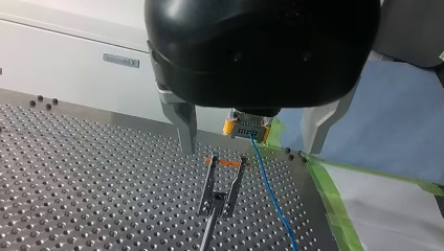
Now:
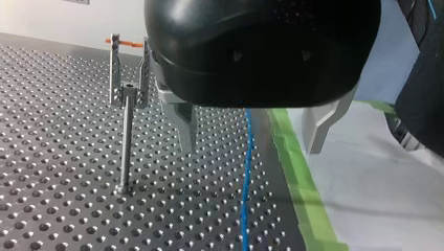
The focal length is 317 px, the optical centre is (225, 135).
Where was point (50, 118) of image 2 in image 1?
[117, 202]
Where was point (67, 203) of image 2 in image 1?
out of view
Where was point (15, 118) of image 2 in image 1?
[84, 202]
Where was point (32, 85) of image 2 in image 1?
[98, 162]
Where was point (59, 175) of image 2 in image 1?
out of view
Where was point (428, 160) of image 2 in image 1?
out of view
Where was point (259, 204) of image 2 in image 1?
out of view
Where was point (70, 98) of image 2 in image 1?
[133, 178]
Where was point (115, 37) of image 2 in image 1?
[215, 158]
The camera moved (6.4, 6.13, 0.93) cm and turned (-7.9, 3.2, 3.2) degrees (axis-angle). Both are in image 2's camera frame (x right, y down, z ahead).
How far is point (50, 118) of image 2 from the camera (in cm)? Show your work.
Same point in image 1: (117, 202)
Lens distortion: small
With the camera's turn undone = (117, 202) rotated by (7.9, -3.2, -3.2) degrees = (102, 165)
Parallax in x = 102 − 50 = 52 px
Pixels from centre = 102 − 225 = -123 px
Depth = (focal length × move right − pixels from centre × move ahead) ÷ parallax = (317 × 6.4 − (-123) × 0.93) ÷ 52 = (2028.8 − (-114.39)) ÷ 52 = 2143.19 ÷ 52 = 41.2 cm
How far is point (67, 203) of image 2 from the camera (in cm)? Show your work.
Same point in image 1: out of view, so can't triangulate
Depth ≈ 31.6 cm
